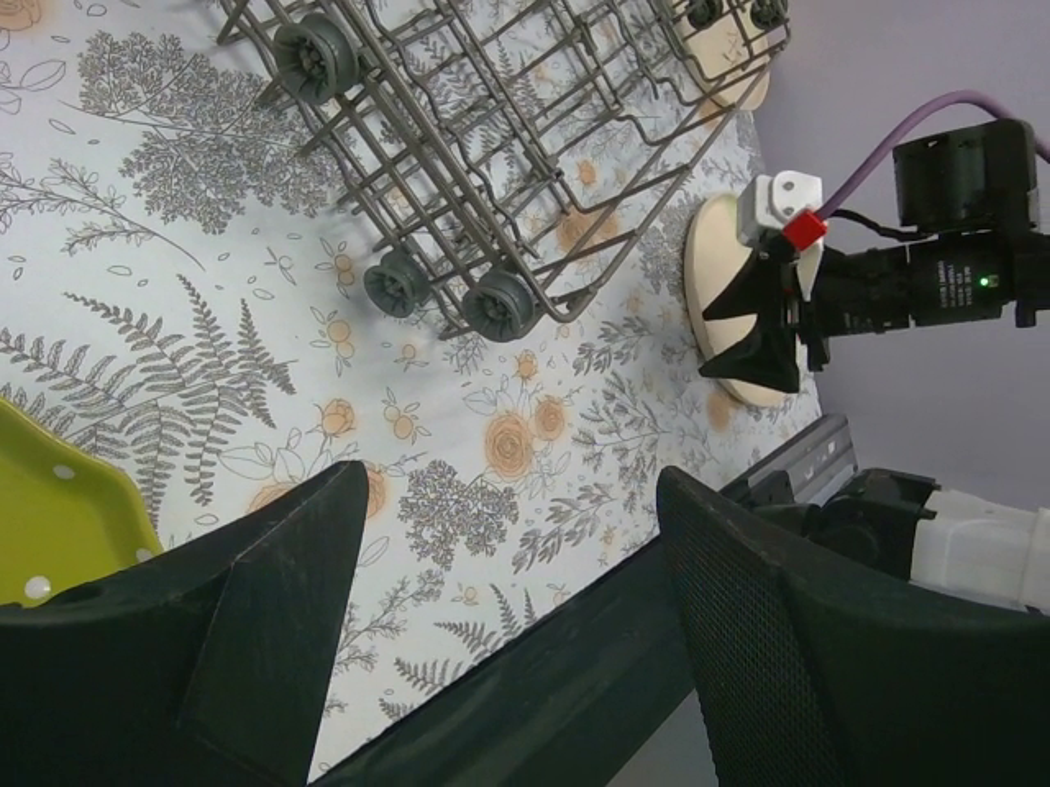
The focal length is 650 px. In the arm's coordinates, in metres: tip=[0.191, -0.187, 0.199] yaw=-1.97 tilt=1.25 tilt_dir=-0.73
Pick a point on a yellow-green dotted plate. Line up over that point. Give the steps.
Yellow-green dotted plate: at (74, 523)
Going straight down, the gripper lands at: (211, 510)
Gap right in the image ≈ -0.051 m
Gap up in the image ≈ -0.008 m
Image right, in the arm's axes = (cos(yaw), sin(yaw)) = (cos(-1.97), sin(-1.97)) = (-0.389, -0.921)
Image up, in the arm's axes = (-sin(yaw), cos(yaw)) = (0.921, -0.389)
Move = gap right * image right + gap up * image up = -0.051 * (-0.389, -0.921) + (-0.008) * (0.921, -0.389) = (0.012, 0.050) m
Goal = tip + move = (0.191, -0.187) + (0.012, 0.050) = (0.203, -0.137) m
Distance to move = sqrt(0.012^2 + 0.050^2) = 0.051 m
Lined up already (within 0.02 m)? 0.051 >= 0.02, so no
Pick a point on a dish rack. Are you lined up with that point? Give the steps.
Dish rack: at (512, 140)
Going straight down, the gripper lands at: (211, 510)
Gap right in the image ≈ 0.163 m
Gap up in the image ≈ 0.254 m
Image right, in the arm's axes = (cos(yaw), sin(yaw)) = (cos(-1.97), sin(-1.97)) = (-0.389, -0.921)
Image up, in the arm's axes = (-sin(yaw), cos(yaw)) = (0.921, -0.389)
Move = gap right * image right + gap up * image up = 0.163 * (-0.389, -0.921) + 0.254 * (0.921, -0.389) = (0.171, -0.249) m
Goal = tip + move = (0.191, -0.187) + (0.171, -0.249) = (0.362, -0.436) m
Distance to move = sqrt(0.171^2 + (-0.249)^2) = 0.302 m
Lined up (within 0.02 m)? 0.302 >= 0.02, so no
